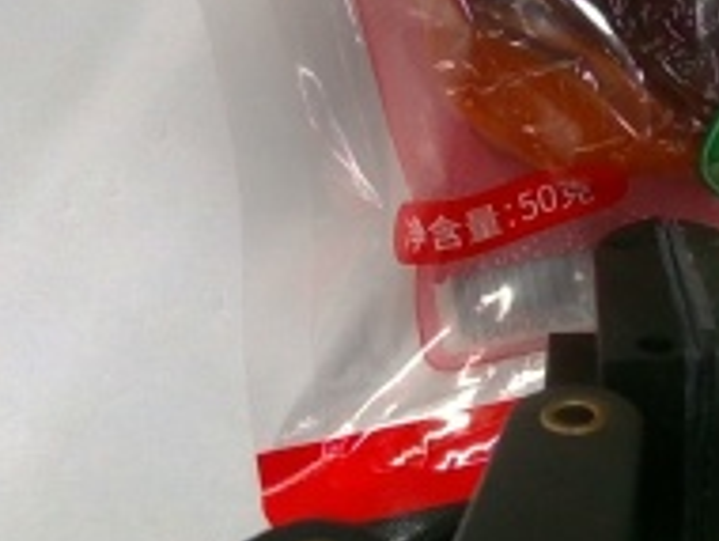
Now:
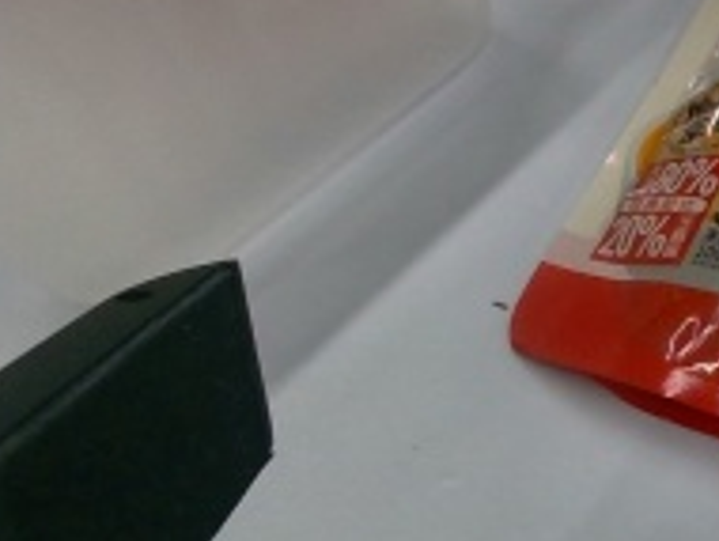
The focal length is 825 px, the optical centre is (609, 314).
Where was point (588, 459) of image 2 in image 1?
out of view
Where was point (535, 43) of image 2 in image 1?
out of view
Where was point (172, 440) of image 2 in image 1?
on the gripper
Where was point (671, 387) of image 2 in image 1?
out of view
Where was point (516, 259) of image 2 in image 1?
out of view
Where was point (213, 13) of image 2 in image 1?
out of view
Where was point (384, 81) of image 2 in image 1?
out of view
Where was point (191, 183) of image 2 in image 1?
out of view
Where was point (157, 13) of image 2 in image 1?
out of view
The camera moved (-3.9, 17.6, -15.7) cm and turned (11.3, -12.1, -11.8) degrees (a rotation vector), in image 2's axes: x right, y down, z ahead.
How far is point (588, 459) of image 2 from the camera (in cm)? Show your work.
Same point in image 1: out of view, so can't triangulate
Depth ≈ 15.8 cm
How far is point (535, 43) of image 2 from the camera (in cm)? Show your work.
Same point in image 1: out of view, so can't triangulate
Depth ≈ 22.8 cm
